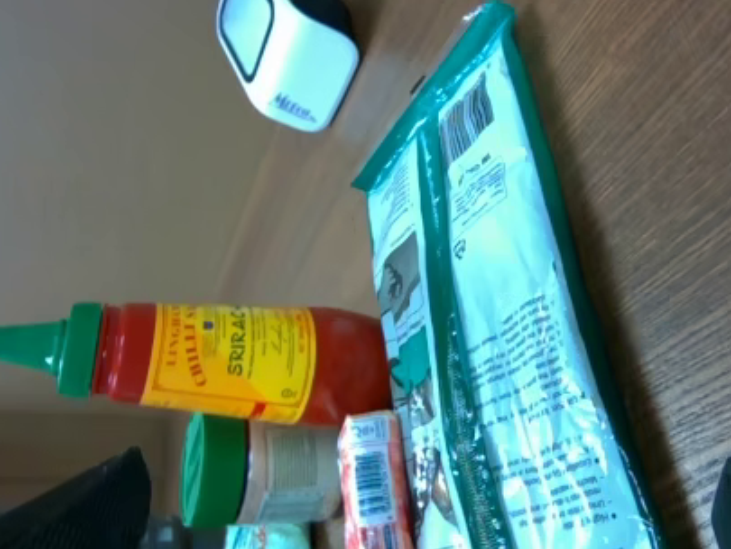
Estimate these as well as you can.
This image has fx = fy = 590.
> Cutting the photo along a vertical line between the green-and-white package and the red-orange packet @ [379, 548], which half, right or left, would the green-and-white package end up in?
right
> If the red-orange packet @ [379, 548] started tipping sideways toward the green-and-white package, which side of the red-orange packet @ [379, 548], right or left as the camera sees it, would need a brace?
right
